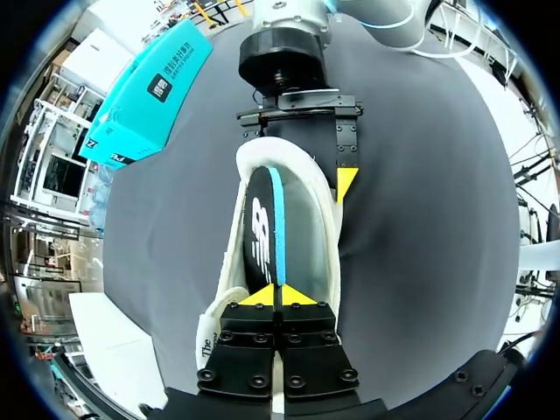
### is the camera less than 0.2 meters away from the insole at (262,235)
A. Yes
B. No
A

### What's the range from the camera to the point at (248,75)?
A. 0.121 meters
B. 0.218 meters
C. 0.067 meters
A

